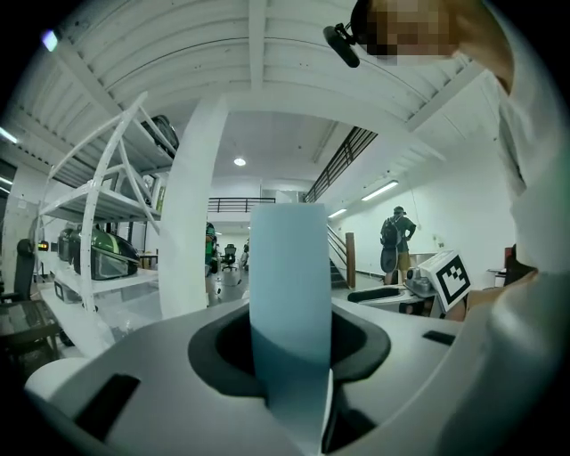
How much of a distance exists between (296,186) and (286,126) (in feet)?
11.755

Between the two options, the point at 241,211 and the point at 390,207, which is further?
the point at 241,211

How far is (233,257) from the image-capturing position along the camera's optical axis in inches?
213.74

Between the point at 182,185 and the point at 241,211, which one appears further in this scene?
the point at 241,211

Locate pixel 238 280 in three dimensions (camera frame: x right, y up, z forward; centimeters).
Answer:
(-143.9, -150.1, 370.4)

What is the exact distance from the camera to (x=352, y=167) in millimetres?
2767

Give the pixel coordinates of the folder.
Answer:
[288, 294]

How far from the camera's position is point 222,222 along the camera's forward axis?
6.384m

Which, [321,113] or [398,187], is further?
[398,187]

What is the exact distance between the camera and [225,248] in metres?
5.315

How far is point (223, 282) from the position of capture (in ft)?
10.887

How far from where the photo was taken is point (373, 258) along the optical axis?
354.0 cm

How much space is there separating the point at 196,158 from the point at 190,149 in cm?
10.1

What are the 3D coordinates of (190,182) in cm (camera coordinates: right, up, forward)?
(-62.4, 30.6, 73.1)

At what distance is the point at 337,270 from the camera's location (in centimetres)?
324.2

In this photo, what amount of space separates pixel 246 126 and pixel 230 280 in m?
5.604

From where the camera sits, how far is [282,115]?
4.084 m

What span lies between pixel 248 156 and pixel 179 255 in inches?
262.02
